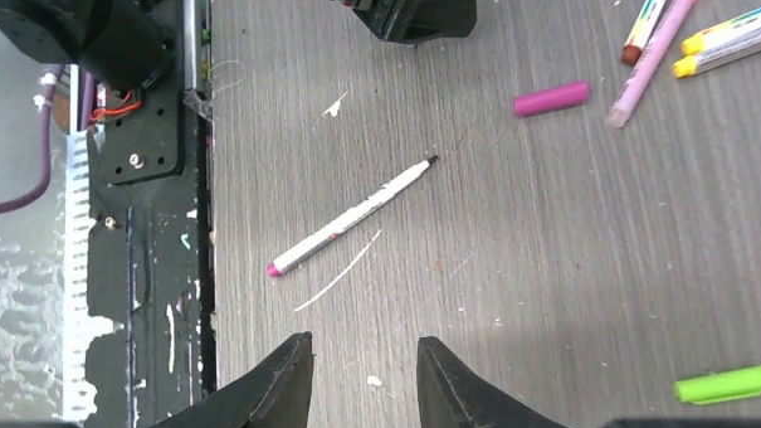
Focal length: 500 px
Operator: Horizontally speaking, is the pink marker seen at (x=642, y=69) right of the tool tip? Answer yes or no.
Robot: yes
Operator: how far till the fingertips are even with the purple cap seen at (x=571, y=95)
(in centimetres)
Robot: 18.8 cm
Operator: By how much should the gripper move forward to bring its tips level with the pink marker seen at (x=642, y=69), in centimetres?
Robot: 19.2 cm
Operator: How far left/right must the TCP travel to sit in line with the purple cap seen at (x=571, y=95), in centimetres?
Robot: right 12.0 cm
